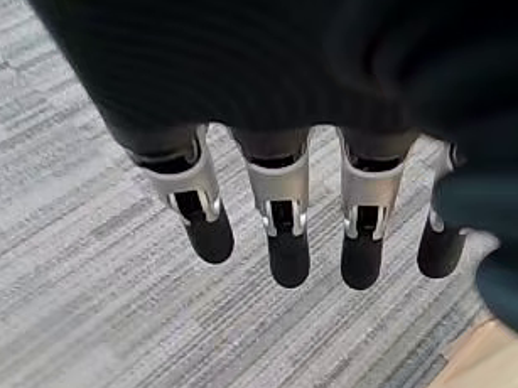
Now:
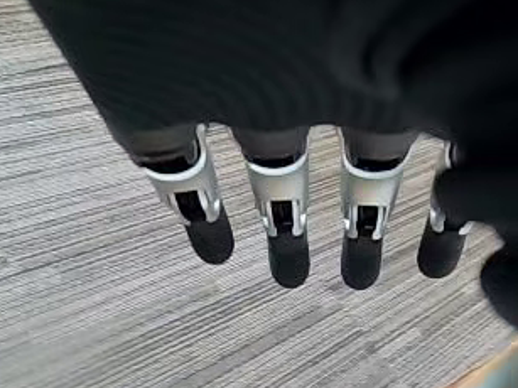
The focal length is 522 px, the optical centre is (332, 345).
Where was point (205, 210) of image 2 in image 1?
on the gripper
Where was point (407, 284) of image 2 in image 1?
hidden
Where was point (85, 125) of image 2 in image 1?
hidden
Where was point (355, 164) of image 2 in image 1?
on the gripper
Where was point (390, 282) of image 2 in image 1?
hidden
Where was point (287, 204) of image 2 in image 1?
on the gripper
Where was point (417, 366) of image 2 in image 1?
out of view
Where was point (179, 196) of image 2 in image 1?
on the gripper
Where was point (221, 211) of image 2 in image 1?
on the gripper
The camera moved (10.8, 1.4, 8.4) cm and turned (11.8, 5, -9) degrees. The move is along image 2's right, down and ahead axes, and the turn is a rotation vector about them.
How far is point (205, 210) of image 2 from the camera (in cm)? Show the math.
In image 1: it moves with the camera, so can't triangulate
Depth by eye ≈ 15.1 cm
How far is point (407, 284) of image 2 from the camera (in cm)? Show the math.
In image 1: hidden, so can't triangulate
Depth by eye ≈ 79.7 cm
